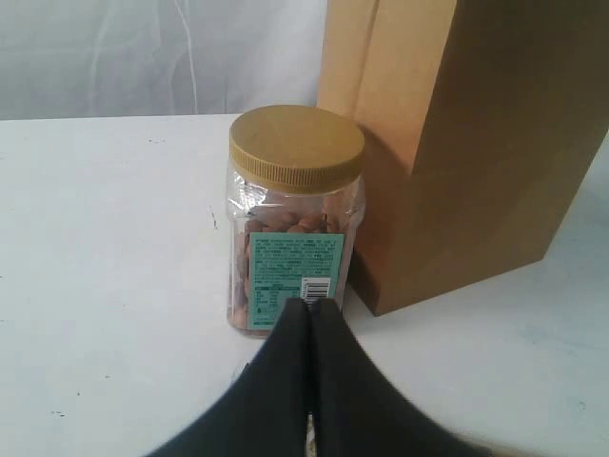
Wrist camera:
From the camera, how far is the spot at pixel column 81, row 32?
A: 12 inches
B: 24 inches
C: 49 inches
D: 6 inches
B
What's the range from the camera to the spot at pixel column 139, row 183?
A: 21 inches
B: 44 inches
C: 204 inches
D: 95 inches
A
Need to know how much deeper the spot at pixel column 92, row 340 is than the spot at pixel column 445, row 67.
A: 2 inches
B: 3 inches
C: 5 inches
B
